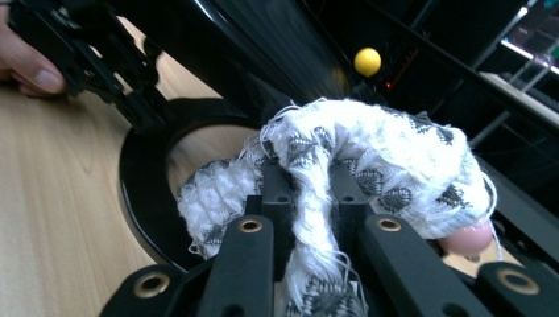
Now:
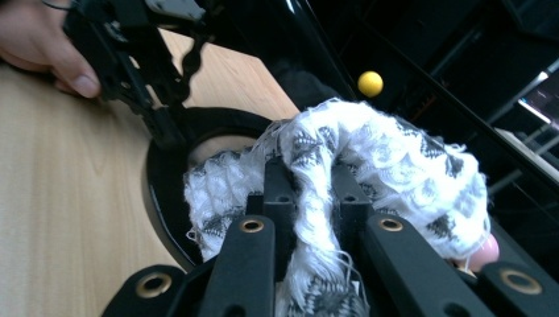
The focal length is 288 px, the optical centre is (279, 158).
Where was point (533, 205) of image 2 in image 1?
[523, 143]
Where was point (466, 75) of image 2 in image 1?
[446, 23]
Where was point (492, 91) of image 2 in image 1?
[474, 35]
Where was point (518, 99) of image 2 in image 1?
[501, 39]
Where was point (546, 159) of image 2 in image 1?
[532, 95]
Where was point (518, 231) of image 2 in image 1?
[512, 170]
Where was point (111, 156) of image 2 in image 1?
[98, 154]
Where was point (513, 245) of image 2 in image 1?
[508, 184]
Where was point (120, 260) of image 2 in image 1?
[125, 252]
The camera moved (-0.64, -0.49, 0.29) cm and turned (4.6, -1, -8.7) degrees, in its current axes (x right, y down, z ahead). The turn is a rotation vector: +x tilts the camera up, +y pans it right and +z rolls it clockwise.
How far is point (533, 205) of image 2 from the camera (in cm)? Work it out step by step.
Same point in image 1: (523, 143)
Lens distortion: small
Without the rotation = (523, 143) rotated by (-4.6, 1, 8.7) degrees = (530, 204)
Parallax in x = 530 - 533 = -3 px, too small to triangulate
Depth ≈ 138.4 cm
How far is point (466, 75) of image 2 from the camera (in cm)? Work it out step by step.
Same point in image 1: (446, 23)
Lens distortion: small
Without the rotation = (446, 23) rotated by (-4.6, 1, 8.7) degrees = (464, 75)
Parallax in x = 464 - 466 = -2 px, too small to triangulate
Depth ≈ 176.7 cm
